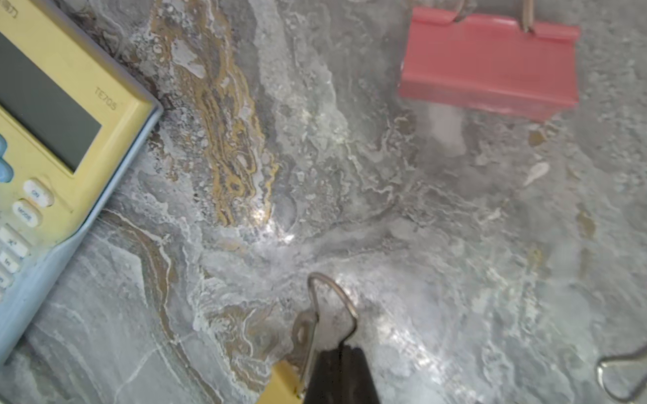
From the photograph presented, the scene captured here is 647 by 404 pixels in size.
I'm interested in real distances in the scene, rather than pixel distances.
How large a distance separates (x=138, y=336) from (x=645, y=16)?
0.223m

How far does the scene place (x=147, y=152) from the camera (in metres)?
0.137

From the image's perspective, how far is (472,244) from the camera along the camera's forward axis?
4.82 inches

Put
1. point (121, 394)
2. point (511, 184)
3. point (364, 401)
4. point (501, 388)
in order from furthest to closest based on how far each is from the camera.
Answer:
point (121, 394) → point (501, 388) → point (511, 184) → point (364, 401)

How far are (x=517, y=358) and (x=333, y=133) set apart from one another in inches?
4.22

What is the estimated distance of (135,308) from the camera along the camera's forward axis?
0.157 meters

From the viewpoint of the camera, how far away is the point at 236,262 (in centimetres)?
14.2

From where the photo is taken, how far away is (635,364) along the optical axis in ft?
0.402

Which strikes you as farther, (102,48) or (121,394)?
(121,394)

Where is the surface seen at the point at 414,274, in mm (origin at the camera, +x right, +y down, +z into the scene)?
(35, 26, 130)

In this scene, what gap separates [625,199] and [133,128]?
0.570ft

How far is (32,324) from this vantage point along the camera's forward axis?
0.561 ft

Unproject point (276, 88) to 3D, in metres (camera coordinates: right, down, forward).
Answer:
(-0.017, -0.039, 0.121)

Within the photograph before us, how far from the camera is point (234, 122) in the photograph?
0.418 feet

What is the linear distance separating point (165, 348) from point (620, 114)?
198 mm

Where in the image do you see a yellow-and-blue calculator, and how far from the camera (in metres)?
(11, 156), 0.132 metres

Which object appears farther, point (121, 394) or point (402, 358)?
point (121, 394)

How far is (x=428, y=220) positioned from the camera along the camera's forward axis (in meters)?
0.123
